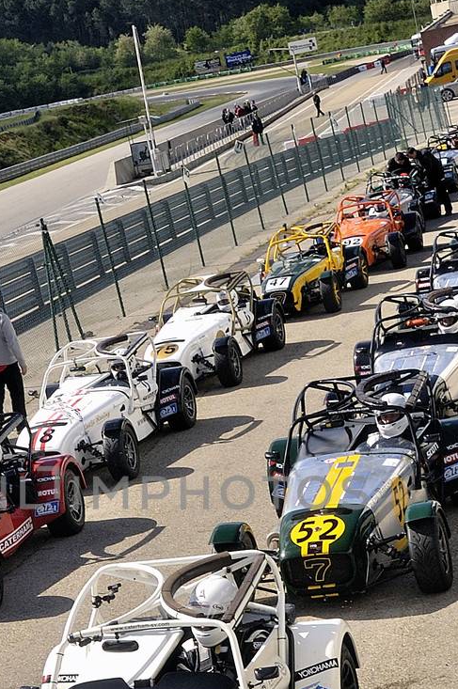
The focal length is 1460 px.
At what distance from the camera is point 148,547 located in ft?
45.0

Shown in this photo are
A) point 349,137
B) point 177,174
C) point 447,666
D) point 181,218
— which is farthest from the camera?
point 177,174

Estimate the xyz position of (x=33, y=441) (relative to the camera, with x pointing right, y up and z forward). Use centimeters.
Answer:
(-210, -103, 1551)

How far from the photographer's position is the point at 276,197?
133 feet

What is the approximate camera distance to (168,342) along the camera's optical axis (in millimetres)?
19629

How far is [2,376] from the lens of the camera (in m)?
17.8

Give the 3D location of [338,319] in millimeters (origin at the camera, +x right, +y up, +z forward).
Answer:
(1735, 393, 23518)

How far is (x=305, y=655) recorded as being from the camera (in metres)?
8.77

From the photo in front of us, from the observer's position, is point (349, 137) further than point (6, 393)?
Yes

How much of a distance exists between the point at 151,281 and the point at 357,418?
710 inches

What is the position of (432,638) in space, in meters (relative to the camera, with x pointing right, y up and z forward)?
(1.44, -2.08, 10.27)

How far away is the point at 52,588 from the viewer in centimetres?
1312

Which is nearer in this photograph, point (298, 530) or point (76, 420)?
point (298, 530)

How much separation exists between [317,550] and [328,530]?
177mm

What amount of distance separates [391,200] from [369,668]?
66.5 ft

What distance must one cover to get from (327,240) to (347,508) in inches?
585

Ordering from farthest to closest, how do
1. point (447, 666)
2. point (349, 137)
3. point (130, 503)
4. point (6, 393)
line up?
point (349, 137), point (6, 393), point (130, 503), point (447, 666)

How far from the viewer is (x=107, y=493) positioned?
16.0m

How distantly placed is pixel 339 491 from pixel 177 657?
346cm

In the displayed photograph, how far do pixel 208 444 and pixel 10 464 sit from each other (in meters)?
3.43

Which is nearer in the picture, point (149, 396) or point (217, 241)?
point (149, 396)

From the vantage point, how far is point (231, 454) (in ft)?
54.2

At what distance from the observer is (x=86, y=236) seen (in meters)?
29.5
